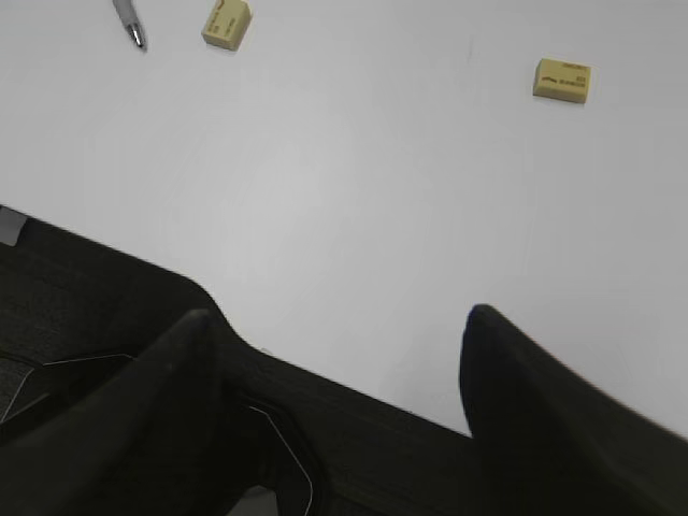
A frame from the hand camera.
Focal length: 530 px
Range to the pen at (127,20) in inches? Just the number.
14.2
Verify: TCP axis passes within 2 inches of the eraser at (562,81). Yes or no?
no
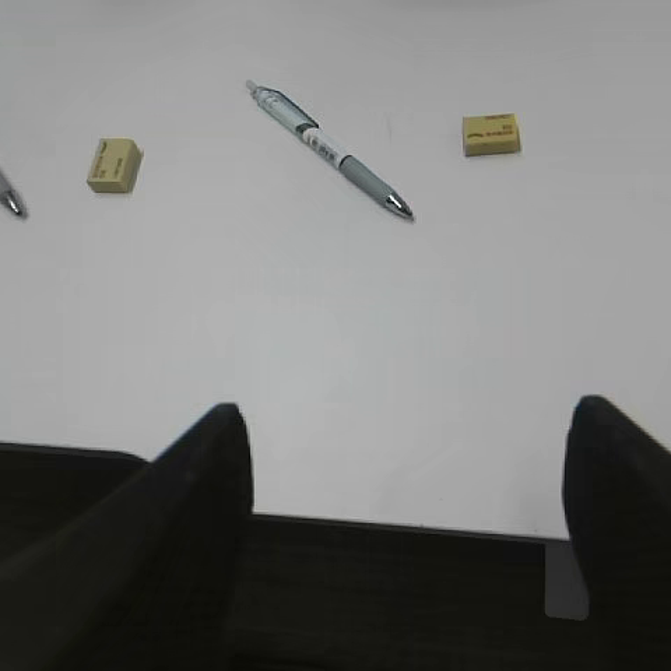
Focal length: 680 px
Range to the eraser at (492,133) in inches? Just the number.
16.0
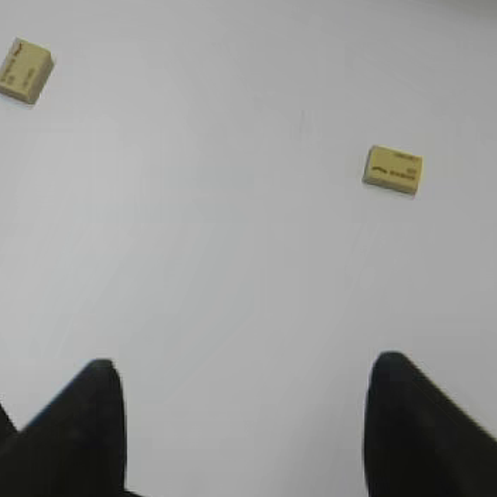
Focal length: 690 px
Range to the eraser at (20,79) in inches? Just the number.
15.7
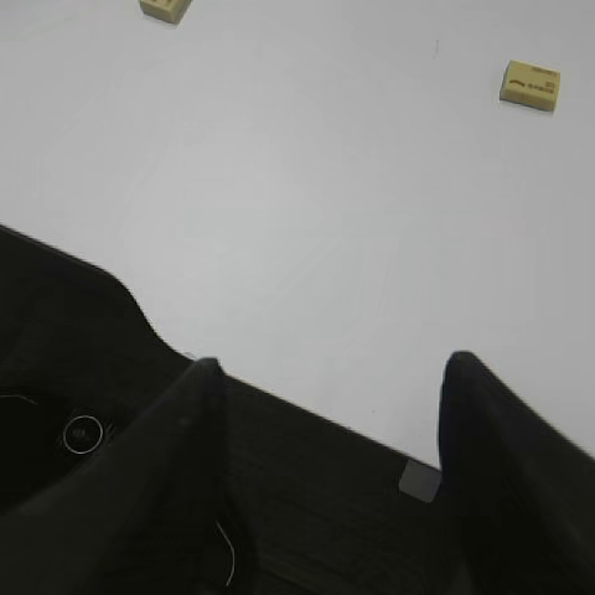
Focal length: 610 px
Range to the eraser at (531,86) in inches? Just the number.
14.2
